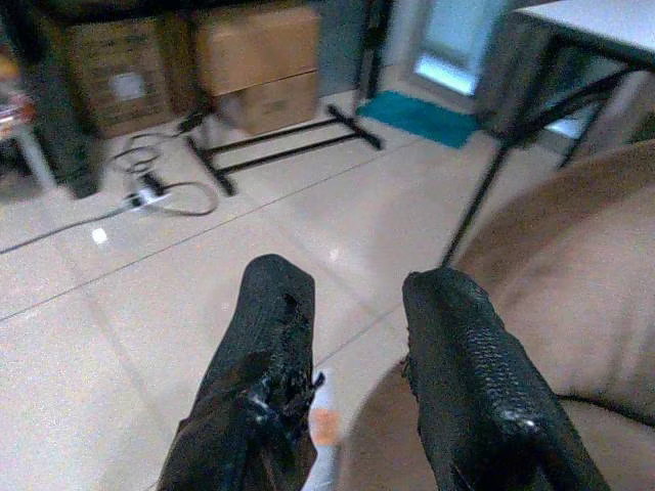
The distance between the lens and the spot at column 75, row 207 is one thousand two hundred thirteen millimetres.
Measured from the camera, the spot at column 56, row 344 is nine hundred six millimetres away.
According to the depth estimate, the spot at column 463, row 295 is seventy-nine millimetres from the camera.
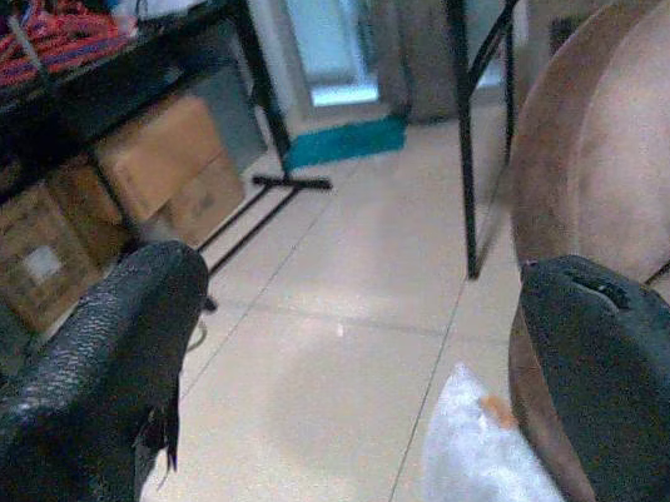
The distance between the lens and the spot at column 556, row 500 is four hundred eighty-one millimetres.
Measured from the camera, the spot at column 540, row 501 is four hundred seventy-three millimetres away.
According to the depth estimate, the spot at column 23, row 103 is one thousand eighty millimetres from the camera.
